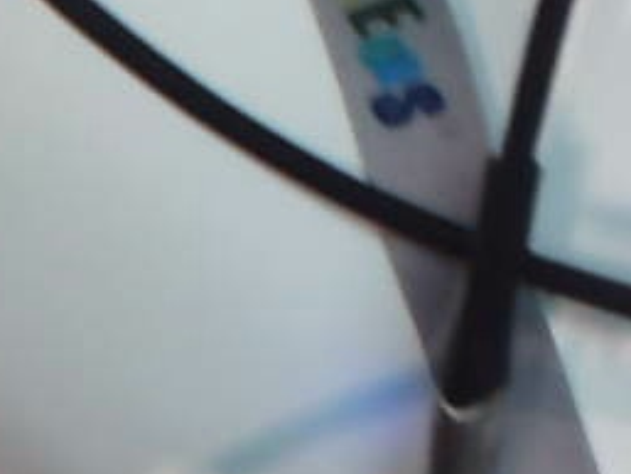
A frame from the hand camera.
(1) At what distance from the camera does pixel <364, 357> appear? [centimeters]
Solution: roughly 13.2 centimeters
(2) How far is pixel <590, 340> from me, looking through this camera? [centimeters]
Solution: roughly 12.7 centimeters
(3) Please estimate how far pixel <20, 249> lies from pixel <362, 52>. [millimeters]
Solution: roughly 48 millimeters
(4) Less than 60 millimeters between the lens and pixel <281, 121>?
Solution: no
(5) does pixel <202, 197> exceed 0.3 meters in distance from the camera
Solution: no
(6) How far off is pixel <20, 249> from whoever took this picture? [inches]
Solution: roughly 5.3 inches
